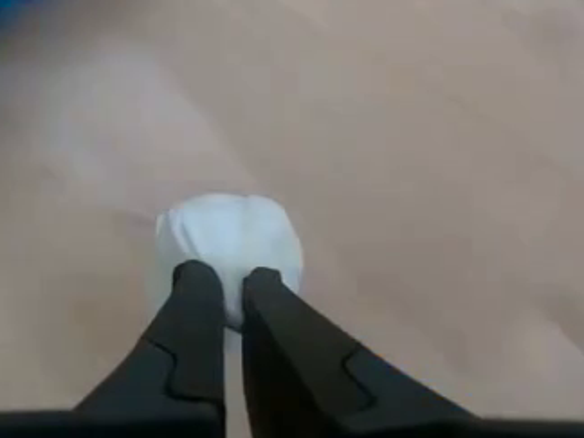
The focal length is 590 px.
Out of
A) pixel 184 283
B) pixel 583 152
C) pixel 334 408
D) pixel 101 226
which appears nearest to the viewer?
pixel 334 408

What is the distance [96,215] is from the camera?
0.603 feet

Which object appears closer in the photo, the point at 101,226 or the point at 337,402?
the point at 337,402

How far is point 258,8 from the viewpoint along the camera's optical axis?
0.629 feet

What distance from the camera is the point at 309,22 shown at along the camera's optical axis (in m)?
0.194

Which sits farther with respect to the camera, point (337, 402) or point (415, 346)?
point (415, 346)

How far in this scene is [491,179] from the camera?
20.2cm

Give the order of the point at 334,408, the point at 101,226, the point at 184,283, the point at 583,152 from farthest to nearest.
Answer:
the point at 583,152, the point at 101,226, the point at 184,283, the point at 334,408

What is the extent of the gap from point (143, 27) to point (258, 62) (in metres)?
0.040

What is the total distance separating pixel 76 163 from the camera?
0.183 m

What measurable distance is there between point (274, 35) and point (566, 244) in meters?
0.116

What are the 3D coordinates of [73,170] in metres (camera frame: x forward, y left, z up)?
(0.183, 0.072, 0.016)

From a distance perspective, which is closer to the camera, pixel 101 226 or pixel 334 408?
pixel 334 408

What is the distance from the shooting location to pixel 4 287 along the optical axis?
179 mm

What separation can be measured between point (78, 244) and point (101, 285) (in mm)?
16

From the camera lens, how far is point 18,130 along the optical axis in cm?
18.0

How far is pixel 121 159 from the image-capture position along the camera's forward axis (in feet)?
0.607

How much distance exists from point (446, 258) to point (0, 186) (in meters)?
0.147

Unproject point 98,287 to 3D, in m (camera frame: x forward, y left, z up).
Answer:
(0.184, 0.063, -0.022)

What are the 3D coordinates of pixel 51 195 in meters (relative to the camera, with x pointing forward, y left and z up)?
(0.182, 0.079, 0.008)

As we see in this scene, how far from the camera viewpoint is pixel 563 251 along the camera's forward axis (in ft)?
0.672

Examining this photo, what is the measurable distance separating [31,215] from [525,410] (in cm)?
17.0

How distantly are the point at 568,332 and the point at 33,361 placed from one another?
0.172 meters
